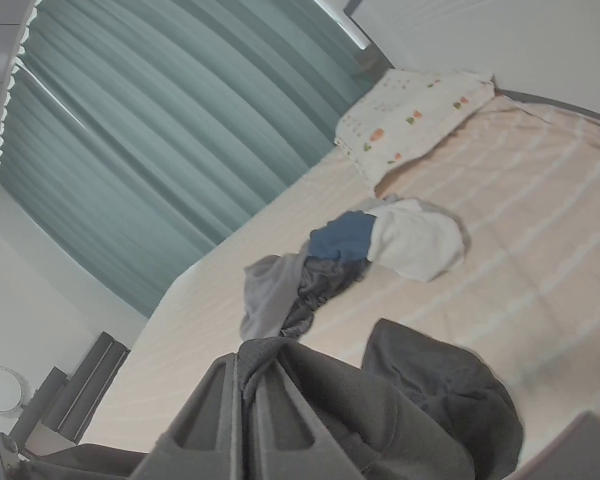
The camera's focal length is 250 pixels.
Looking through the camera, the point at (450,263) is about 37 centimetres away.
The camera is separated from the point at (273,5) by 105 centimetres.
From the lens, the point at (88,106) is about 125 centimetres away.
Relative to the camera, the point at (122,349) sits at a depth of 221 centimetres.
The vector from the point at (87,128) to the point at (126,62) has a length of 66 centimetres.
